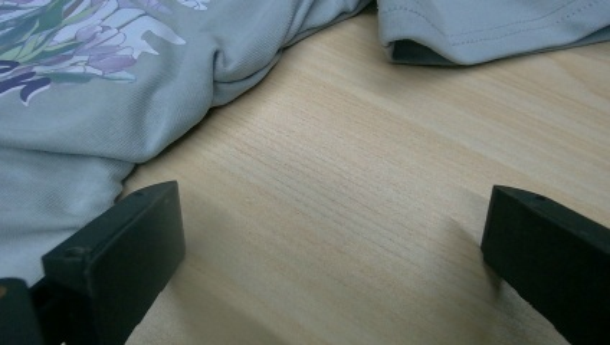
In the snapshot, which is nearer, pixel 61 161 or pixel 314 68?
pixel 61 161

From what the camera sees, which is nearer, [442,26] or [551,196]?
[551,196]

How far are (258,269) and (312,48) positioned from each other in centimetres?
9.6

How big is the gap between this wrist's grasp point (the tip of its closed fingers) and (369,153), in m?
0.020

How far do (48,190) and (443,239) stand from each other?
12.6 centimetres

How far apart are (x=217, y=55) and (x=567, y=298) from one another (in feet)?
0.381

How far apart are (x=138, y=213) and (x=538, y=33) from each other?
0.170m

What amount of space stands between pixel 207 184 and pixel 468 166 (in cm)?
9.2

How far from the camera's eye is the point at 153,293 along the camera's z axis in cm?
7.0

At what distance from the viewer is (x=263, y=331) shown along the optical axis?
0.287ft

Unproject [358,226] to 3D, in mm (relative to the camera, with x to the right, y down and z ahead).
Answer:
(18, 18, 101)

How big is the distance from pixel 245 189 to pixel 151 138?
3.6 cm

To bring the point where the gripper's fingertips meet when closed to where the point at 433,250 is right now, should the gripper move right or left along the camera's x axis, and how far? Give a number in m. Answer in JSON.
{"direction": "right", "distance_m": 0.032}

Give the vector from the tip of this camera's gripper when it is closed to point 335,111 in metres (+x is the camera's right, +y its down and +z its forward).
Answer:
(0.003, -0.030, 0.010)

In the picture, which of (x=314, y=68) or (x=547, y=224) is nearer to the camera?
(x=547, y=224)

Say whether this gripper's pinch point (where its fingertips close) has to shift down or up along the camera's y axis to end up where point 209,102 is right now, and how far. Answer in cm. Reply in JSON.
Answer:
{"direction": "up", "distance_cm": 3.1}

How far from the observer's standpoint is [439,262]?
3.78 inches

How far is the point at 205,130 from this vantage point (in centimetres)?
11.8

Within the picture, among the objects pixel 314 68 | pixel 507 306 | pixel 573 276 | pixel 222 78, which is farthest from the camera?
pixel 314 68

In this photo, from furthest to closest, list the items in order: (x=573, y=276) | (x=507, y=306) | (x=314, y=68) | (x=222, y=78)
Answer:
(x=314, y=68)
(x=222, y=78)
(x=507, y=306)
(x=573, y=276)

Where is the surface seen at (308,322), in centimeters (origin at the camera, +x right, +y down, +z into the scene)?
(0.1, 4.3, 8.8)

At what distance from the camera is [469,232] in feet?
0.329

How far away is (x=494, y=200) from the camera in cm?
7.9

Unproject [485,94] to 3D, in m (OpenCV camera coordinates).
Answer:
(0.074, -0.032, 0.126)

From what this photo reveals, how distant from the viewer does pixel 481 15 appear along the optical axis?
0.147 meters

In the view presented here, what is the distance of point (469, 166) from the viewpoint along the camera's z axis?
11.1cm

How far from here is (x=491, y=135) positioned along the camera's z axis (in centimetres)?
11.7
